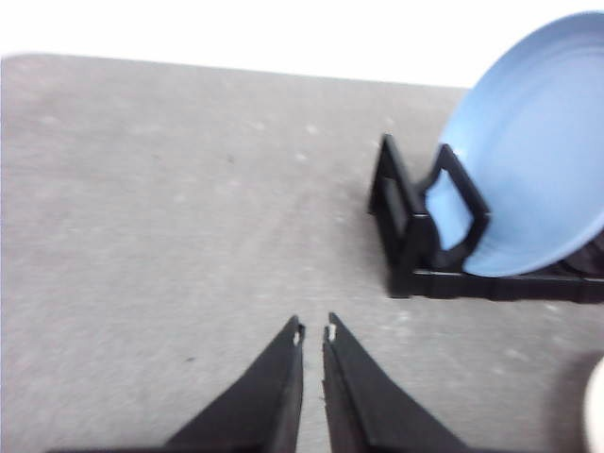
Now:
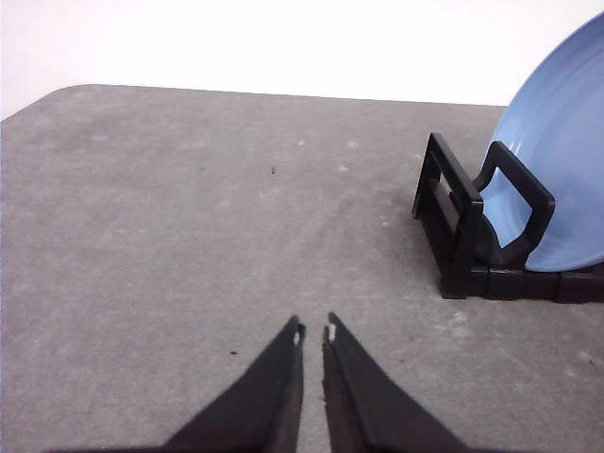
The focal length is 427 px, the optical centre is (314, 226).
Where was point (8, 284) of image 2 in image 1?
out of view
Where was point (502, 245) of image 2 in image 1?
[445, 248]
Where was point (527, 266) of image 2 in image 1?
[466, 269]
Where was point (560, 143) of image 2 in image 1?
[503, 147]
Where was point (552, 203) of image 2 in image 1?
[489, 214]
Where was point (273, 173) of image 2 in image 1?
[230, 162]
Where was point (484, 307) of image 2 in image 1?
[426, 306]
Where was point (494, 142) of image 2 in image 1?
[441, 145]
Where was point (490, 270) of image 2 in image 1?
[432, 272]
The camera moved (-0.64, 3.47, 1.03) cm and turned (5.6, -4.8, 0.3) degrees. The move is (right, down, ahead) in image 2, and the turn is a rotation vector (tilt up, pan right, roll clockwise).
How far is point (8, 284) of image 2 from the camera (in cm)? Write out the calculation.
Match in image 1: out of view, so can't triangulate
Depth ≈ 29.5 cm
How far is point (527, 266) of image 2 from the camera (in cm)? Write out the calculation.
Match in image 1: (466, 269)
Lens distortion: small
With the camera's turn undone = (466, 269) rotated by (-5.6, 4.8, -0.3) degrees = (511, 313)
Disparity in y = 313 - 266 = 47 px
Pixels from centre = 313 - 226 = 87 px
Depth = (focal length * move down - pixels from centre * move ahead) / disparity = (427 * 3.47 - 87 * 1.03) / 47 = (1481.69 - 89.61) / 47 = 1392.08 / 47 = 29.6 cm
